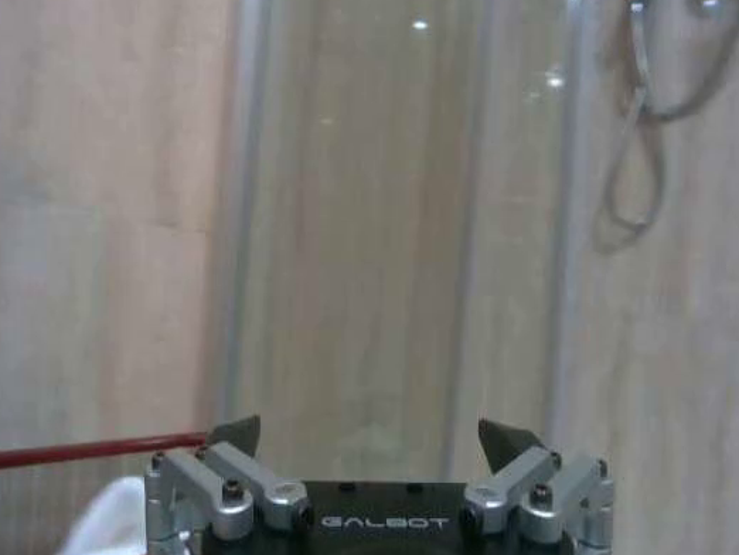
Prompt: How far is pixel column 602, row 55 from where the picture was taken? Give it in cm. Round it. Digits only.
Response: 109

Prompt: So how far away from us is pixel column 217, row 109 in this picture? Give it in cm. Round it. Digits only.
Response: 68

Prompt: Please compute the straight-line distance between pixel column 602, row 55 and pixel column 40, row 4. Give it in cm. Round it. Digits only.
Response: 110

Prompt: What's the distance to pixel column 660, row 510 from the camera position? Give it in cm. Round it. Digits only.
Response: 103

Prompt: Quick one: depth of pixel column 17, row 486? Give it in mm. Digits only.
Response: 473

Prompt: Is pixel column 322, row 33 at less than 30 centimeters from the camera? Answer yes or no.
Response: No.

